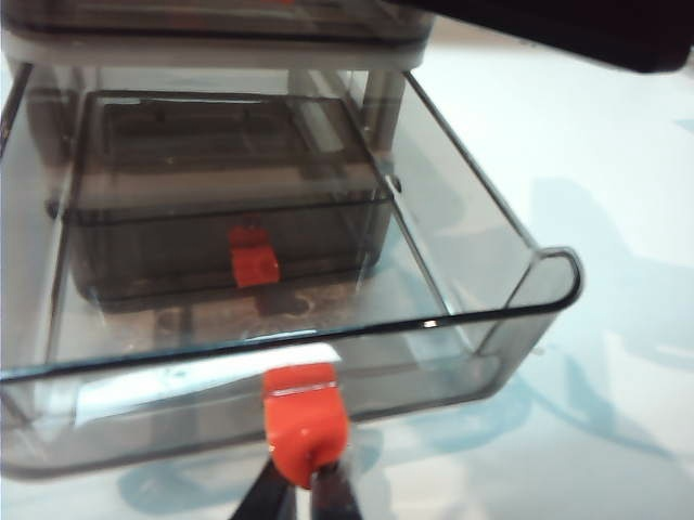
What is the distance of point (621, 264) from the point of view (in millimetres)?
270

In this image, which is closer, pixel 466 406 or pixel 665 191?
pixel 466 406

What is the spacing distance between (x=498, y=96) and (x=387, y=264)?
0.813 feet

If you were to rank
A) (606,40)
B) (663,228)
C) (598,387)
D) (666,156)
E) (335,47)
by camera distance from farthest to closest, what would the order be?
1. (666,156)
2. (663,228)
3. (598,387)
4. (335,47)
5. (606,40)

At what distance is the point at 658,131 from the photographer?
41.4 centimetres

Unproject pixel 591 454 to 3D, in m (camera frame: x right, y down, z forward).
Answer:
(0.087, 0.071, 0.182)

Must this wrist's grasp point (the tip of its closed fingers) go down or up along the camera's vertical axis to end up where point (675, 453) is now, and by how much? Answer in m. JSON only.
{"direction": "down", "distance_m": 0.035}

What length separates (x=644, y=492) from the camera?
0.174m

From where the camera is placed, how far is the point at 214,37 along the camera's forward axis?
0.157m

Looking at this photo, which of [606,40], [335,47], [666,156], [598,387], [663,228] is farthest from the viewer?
[666,156]

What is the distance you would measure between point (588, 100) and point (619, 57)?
378mm

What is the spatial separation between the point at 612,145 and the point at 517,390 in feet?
0.868

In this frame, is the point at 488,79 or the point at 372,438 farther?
the point at 488,79

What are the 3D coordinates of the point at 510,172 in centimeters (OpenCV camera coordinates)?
(10.1, -5.8, 32.3)

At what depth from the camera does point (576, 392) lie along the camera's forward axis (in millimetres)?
201

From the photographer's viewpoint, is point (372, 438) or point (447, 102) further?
point (447, 102)

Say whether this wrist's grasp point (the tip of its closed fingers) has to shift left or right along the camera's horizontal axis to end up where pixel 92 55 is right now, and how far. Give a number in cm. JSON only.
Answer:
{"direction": "left", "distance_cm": 7.4}

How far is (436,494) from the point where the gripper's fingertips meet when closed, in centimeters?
8.5

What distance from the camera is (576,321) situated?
0.761 feet

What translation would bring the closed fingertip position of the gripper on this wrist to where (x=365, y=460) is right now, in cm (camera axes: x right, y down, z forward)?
(1.3, 3.0, 7.2)

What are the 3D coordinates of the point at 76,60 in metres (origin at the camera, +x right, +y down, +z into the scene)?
(-0.088, -0.064, 0.156)

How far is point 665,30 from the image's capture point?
0.325ft

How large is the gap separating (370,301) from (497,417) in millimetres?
69

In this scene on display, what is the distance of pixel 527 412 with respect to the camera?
0.191 meters

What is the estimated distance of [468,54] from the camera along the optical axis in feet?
1.551

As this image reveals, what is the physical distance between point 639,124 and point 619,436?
0.325m
